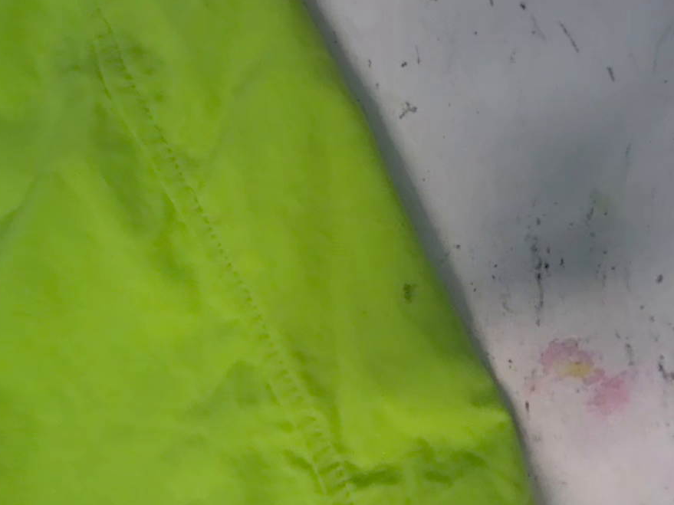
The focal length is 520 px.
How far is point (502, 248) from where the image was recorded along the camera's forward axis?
0.471 feet

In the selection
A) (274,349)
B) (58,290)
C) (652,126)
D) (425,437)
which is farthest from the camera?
(58,290)

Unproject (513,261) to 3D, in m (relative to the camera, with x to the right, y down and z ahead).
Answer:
(0.051, 0.003, 0.142)

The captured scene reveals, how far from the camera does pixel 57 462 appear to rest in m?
0.20

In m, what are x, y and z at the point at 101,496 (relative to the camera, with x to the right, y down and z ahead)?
(-0.077, 0.079, 0.199)

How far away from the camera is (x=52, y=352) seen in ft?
0.66

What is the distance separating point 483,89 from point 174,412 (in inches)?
5.46

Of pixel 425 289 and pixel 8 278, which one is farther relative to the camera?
pixel 8 278

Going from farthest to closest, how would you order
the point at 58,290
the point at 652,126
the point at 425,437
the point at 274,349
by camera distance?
1. the point at 58,290
2. the point at 274,349
3. the point at 425,437
4. the point at 652,126

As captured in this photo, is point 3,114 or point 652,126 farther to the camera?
point 3,114

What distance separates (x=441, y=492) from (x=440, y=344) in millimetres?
41

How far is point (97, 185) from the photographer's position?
190 millimetres

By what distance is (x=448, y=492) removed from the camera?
0.471 feet

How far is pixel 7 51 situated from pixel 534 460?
21.0cm

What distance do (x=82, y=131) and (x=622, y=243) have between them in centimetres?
17.1

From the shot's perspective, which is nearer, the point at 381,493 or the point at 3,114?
the point at 381,493

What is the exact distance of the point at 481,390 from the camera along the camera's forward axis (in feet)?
0.47

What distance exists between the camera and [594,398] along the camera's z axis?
0.13 m

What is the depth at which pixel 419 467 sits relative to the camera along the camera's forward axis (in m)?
0.15

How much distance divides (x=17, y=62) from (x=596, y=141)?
0.19 metres

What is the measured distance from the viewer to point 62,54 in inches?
7.77

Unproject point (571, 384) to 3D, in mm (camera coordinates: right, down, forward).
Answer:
(67, 35, 134)

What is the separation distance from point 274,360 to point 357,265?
1.57 inches
